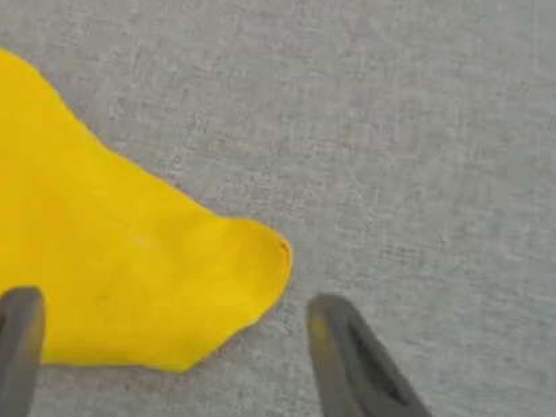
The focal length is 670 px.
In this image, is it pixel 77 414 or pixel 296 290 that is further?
pixel 296 290

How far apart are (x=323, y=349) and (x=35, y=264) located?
0.237 ft

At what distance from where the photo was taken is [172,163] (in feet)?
0.580

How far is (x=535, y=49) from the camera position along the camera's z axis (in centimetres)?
21.6

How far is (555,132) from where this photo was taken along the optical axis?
7.77 inches

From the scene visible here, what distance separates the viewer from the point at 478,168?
187mm

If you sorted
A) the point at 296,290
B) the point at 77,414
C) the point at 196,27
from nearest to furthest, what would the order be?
the point at 77,414, the point at 296,290, the point at 196,27

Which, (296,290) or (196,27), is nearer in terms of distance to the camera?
(296,290)

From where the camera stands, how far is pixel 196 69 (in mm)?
197

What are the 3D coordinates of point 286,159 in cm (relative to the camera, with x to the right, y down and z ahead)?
(0.2, -1.3, 18.2)

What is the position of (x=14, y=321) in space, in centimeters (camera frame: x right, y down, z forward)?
(-3.7, 1.6, 8.9)

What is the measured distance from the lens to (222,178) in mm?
176

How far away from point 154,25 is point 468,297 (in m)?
0.120

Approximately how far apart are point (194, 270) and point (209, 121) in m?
0.053

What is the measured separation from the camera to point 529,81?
0.682ft

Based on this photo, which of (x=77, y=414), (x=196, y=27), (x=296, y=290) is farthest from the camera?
(x=196, y=27)

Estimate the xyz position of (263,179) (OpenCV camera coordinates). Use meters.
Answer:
(-0.004, -0.007, 0.178)

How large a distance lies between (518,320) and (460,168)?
43 millimetres

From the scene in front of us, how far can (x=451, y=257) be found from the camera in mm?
172

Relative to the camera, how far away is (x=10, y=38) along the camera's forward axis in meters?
0.196

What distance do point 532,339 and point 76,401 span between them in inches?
4.08
